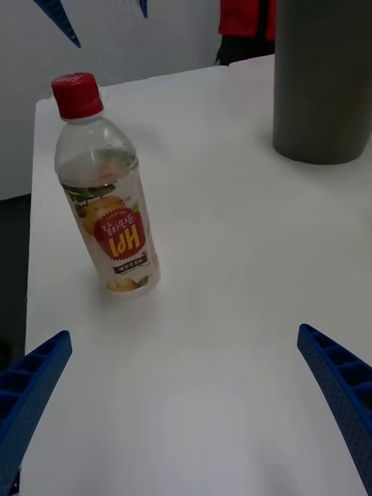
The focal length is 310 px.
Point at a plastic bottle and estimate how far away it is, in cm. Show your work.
Location: (118, 232)
Edge pixels: (78, 74), (122, 293)
Size in the image = √((122 - 78)² + (293 - 74)²) = 223 px
True size ≈ 19.7 cm
Distance from the camera = focal length × true size / size in the image = 310 × 19.7 / 223 = 27.4 cm
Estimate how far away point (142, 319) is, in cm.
30.1
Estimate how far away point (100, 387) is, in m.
0.25
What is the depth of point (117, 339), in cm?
28.7
